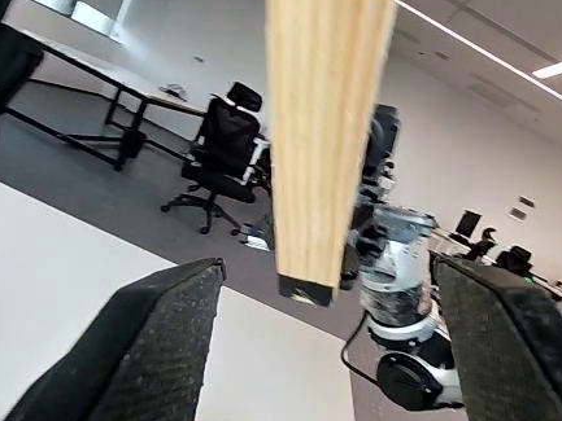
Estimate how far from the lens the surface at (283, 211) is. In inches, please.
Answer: 7.7 in.
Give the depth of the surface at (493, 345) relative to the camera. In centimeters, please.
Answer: 6.3 cm.
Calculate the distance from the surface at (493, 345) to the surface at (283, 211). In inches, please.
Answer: 5.5 in.
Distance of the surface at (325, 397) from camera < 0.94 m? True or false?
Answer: True.
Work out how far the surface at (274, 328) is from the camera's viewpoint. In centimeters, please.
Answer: 63.4 cm.
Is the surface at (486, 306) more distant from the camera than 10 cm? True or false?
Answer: False.
